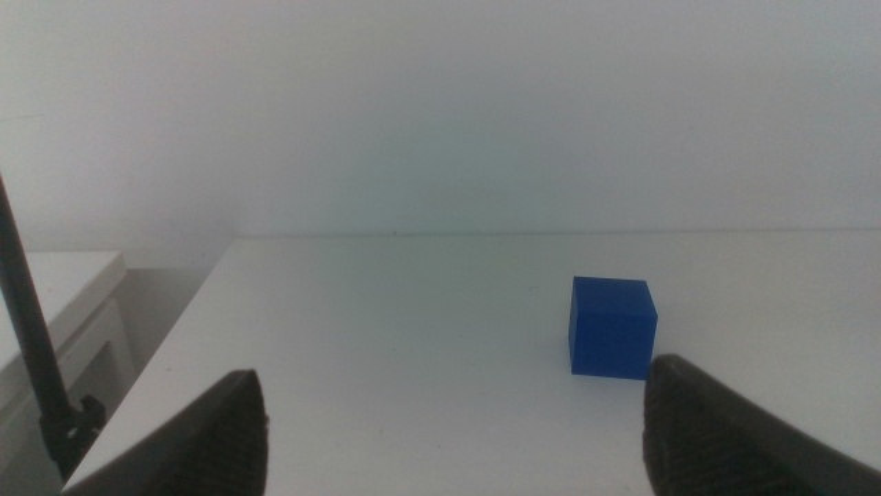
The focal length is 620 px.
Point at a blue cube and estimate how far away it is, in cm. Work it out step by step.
Pixel: (613, 317)
Endpoints: (609, 376), (616, 280)
Apparent span = sqrt((616 - 609)^2 + (376 - 280)^2) = 96 px
Actual span: about 6.6 cm
Distance = focal length * actual span / apparent span = 620 * 6.6 / 96 = 42.6 cm
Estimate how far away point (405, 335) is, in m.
0.482
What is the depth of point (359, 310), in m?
0.519
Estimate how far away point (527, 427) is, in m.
0.386
